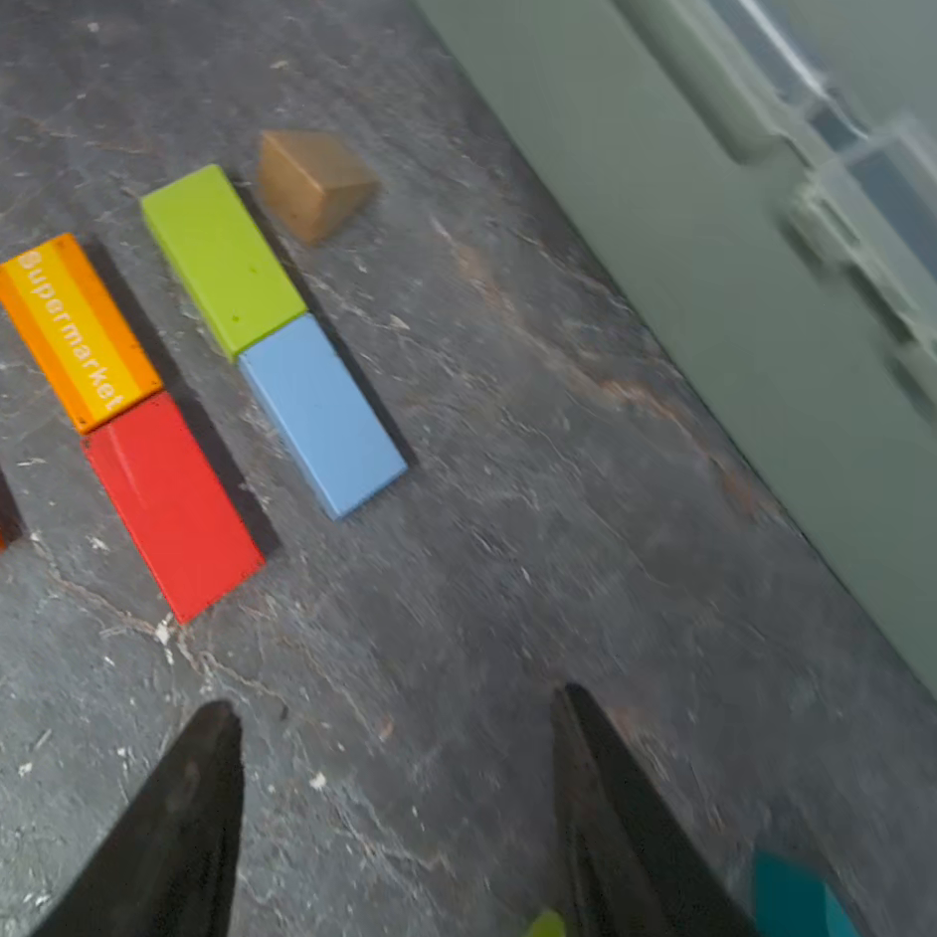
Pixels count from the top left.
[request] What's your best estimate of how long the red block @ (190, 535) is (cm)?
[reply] Maybe 6.0 centimetres.
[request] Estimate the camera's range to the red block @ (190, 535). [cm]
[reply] Its depth is about 20.1 centimetres.
